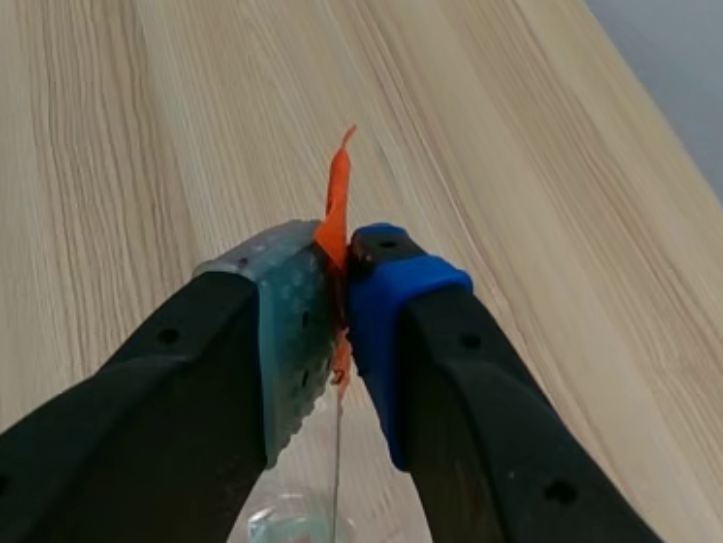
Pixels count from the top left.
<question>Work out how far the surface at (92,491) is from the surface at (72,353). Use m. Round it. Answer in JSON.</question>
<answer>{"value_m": 0.37}</answer>
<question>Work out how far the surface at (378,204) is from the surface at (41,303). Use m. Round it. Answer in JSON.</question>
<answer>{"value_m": 0.21}</answer>
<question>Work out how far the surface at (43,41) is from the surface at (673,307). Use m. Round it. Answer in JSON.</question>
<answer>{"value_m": 0.47}</answer>
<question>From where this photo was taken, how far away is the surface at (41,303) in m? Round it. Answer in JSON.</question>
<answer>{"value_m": 0.43}</answer>
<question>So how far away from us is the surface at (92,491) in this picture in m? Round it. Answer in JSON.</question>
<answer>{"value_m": 0.07}</answer>
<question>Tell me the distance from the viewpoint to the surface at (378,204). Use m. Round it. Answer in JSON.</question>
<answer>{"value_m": 0.51}</answer>
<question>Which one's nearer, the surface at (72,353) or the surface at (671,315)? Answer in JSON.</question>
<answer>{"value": "surface at (72,353)"}</answer>
